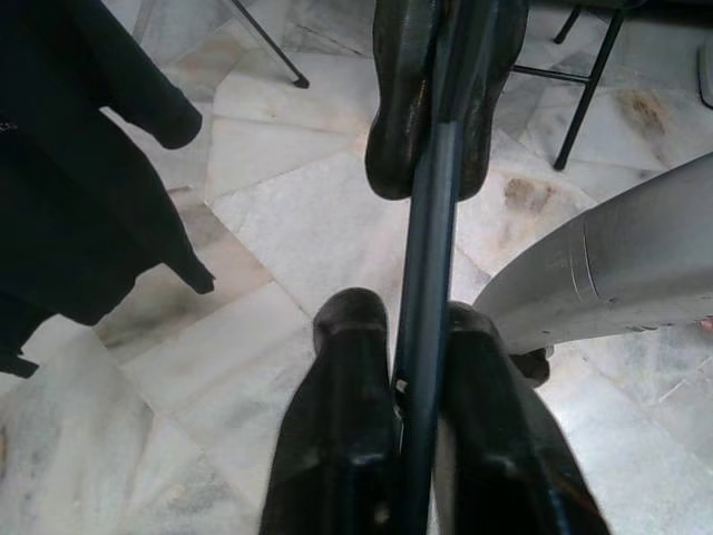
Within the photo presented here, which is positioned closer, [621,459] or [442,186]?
[442,186]

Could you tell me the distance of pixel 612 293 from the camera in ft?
0.95

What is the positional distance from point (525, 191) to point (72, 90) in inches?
34.69

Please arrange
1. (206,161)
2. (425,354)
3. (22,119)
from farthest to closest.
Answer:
1. (206,161)
2. (22,119)
3. (425,354)

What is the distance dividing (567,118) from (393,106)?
1230mm

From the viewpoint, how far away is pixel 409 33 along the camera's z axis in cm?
8.5

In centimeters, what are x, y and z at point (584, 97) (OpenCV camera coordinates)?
(52.3, -39.1, 104.5)

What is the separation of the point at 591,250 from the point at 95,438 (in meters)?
0.85

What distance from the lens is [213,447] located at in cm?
77.9

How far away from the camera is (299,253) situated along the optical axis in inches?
35.68

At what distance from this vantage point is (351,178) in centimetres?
96.3

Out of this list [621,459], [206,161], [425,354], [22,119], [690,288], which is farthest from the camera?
[206,161]

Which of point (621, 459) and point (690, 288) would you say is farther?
point (621, 459)

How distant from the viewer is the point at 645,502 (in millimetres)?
725

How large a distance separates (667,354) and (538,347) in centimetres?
58.1

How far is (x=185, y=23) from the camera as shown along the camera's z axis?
117.2 cm

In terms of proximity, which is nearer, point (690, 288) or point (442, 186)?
point (442, 186)

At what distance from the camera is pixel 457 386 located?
0.232 ft

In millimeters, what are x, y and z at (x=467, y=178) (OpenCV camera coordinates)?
(23, -18, 96)

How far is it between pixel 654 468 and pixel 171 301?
906mm

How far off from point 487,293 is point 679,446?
2.004 feet

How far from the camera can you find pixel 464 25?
0.08 meters

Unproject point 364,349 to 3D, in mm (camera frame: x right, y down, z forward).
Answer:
(1, 14, 75)
